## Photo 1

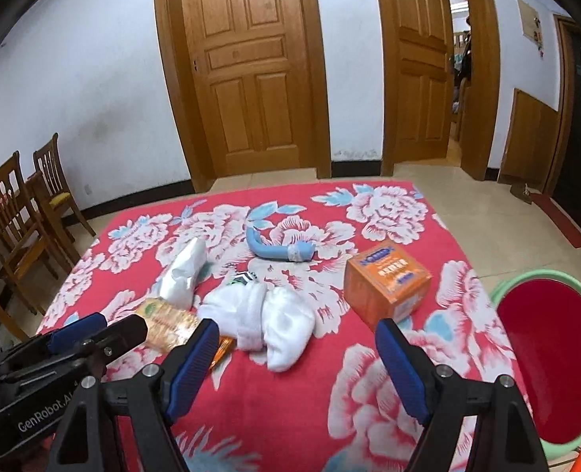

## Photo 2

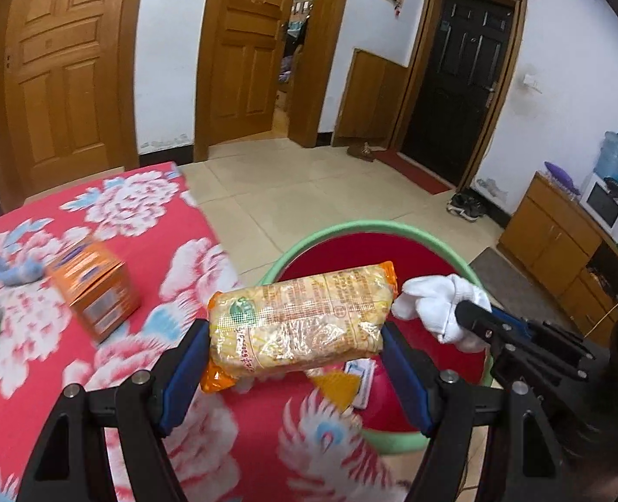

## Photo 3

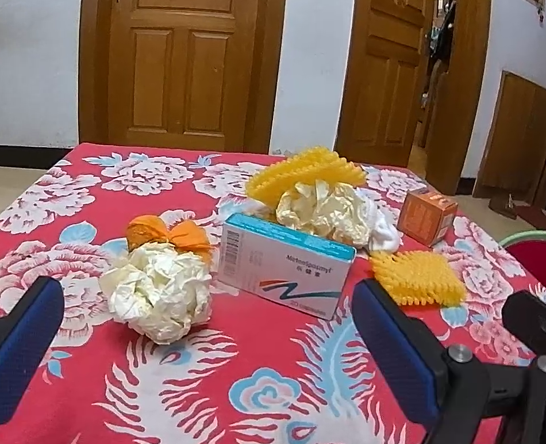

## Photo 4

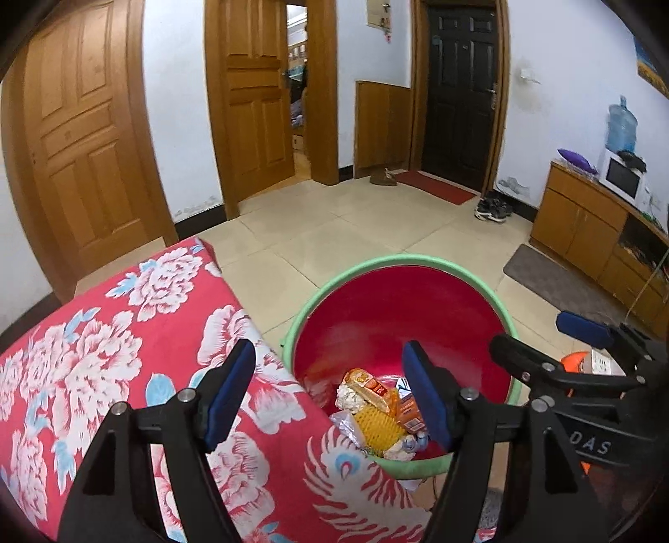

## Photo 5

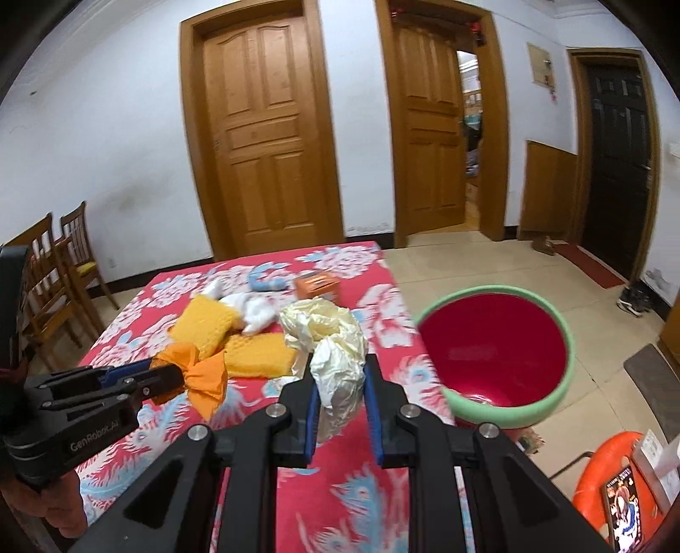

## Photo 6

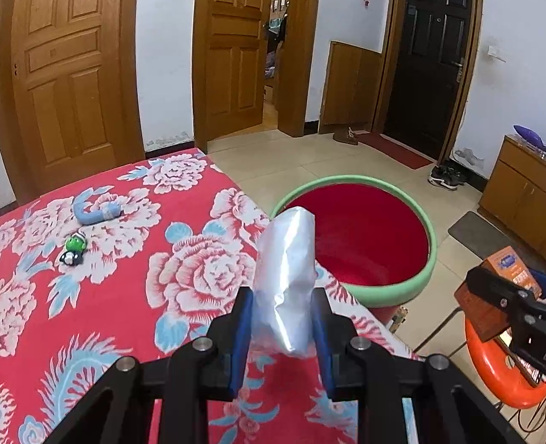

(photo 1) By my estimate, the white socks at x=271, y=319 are 0.144 m from the camera.
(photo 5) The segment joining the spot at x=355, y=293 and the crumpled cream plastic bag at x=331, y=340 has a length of 0.271 m.
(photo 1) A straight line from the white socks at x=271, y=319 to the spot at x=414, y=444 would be 0.126 m long.
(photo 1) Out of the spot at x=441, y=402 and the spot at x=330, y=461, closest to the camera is the spot at x=441, y=402.
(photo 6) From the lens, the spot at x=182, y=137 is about 1.600 m away.
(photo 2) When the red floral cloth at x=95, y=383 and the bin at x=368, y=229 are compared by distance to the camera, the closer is the red floral cloth.
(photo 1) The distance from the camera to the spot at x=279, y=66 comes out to 1.312 m.
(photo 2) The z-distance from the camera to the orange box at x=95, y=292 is 0.112 m.
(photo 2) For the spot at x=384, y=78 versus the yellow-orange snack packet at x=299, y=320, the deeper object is the spot at x=384, y=78.
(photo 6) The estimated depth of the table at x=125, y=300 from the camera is 0.200 m.
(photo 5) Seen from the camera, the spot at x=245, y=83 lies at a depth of 1.278 m.
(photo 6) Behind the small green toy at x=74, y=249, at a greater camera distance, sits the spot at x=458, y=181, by 1.425 m.
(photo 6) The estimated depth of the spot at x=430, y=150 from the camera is 2.109 m.
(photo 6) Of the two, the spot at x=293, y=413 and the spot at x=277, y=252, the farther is the spot at x=293, y=413.
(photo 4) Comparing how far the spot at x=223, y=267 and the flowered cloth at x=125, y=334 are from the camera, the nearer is the flowered cloth at x=125, y=334.
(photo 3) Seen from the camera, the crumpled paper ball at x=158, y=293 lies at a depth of 0.173 m.
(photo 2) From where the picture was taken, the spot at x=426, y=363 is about 0.078 m away.
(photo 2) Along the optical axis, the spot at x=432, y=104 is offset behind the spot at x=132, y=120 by 0.948 m.
